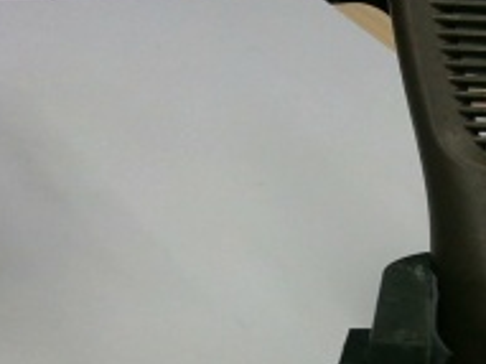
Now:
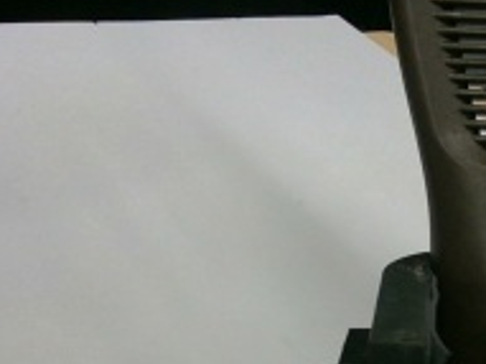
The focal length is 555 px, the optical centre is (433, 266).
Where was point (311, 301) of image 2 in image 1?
[271, 283]
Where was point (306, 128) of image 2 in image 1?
[272, 107]
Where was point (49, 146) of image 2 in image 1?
[7, 128]
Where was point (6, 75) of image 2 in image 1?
out of view
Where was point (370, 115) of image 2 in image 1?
[337, 93]
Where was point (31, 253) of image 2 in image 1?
out of view
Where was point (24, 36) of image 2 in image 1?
out of view
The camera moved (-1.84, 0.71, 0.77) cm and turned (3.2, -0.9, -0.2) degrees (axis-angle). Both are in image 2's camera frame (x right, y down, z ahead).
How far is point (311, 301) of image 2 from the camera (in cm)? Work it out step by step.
In image 1: (271, 283)
Lens distortion: small
Corrected for the turn = (271, 283) rotated by (-3.2, 0.9, 0.2) degrees = (280, 313)
Parallax in x = 280 − 311 = -31 px
Pixels from centre = 280 − 433 = -153 px
Depth = (focal length × move right − pixels from centre × move ahead) / parallax = (555 × (-1.84) − (-153) × 0.77) / (-31) = (-1021.2 − (-117.81)) / (-31) = -903.39 / (-31) = 29.1 cm
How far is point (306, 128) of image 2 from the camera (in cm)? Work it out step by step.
In image 1: (272, 107)
Lens distortion: small
Corrected for the turn = (272, 107) rotated by (-3.2, 0.9, 0.2) degrees = (284, 140)
Parallax in x = 284 − 306 = -22 px
Pixels from centre = 284 − 433 = -149 px
Depth = (focal length × move right − pixels from centre × move ahead) / parallax = (555 × (-1.84) − (-149) × 0.77) / (-22) = (-1021.2 − (-114.73)) / (-22) = -906.47 / (-22) = 41.2 cm
